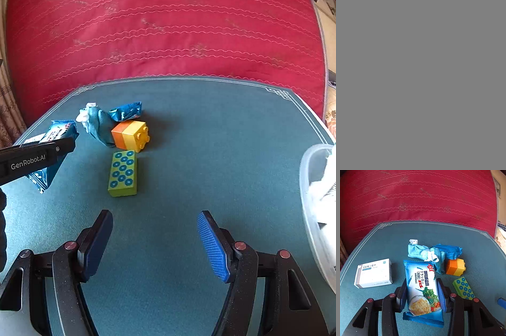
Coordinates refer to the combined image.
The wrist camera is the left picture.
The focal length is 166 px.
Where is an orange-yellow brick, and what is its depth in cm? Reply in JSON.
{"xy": [131, 133], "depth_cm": 20.6}
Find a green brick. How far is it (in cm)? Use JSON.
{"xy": [123, 172], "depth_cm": 18.4}
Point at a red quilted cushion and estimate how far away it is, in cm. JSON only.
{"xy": [154, 36], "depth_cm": 46.2}
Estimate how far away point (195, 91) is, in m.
0.35
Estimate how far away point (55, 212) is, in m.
0.17
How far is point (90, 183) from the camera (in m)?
0.20
